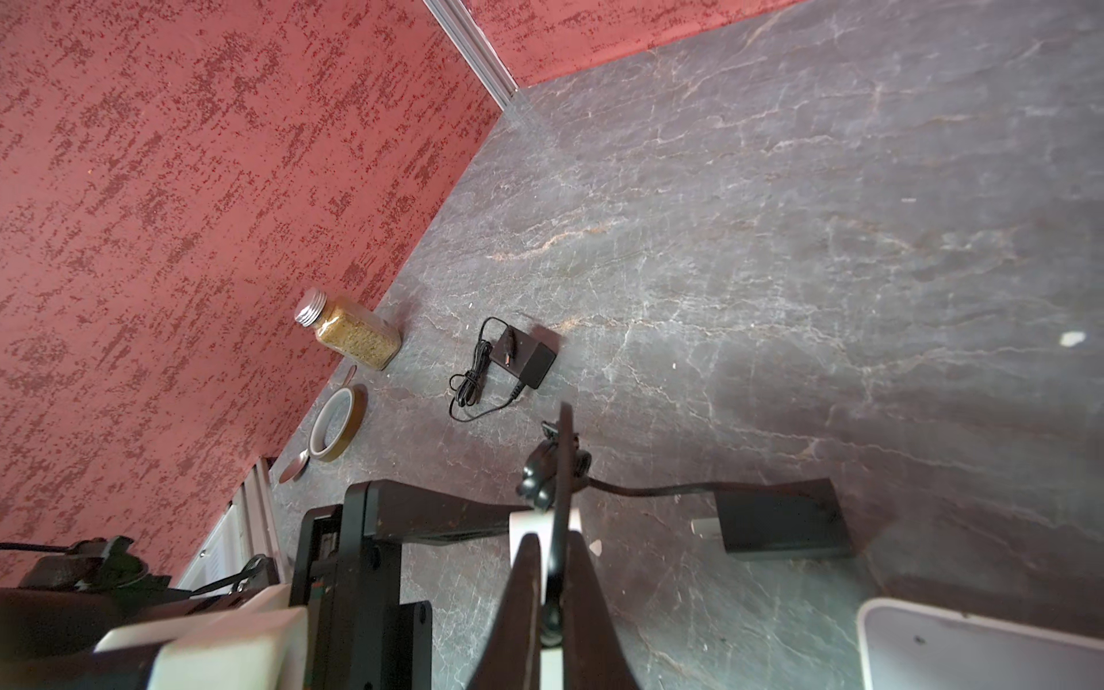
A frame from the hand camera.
<question>which way must the tape roll travel sideways to end up centred in the photo?</question>
<answer>right</answer>
<question>The jar narrower than 5.5 inches? (yes/no)</question>
<answer>yes</answer>
<question>Is it left or right that the jar needs to move in order to be horizontally centred in the image?</question>
<answer>right</answer>
